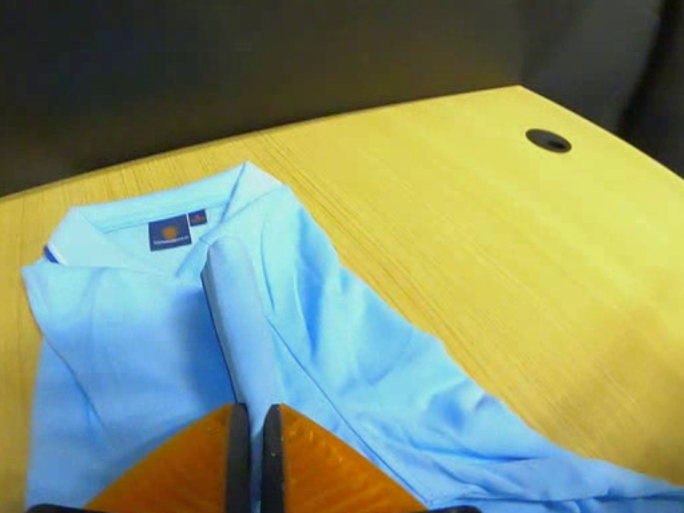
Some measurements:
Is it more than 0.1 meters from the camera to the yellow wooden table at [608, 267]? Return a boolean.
true
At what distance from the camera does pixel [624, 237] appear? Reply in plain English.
I'd estimate 0.276 meters.
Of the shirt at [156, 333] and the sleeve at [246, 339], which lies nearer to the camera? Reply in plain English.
That's the sleeve.
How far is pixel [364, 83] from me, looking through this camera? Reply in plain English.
The depth is 0.337 meters.
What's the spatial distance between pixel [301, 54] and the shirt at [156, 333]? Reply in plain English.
Roughly 0.239 meters in a straight line.
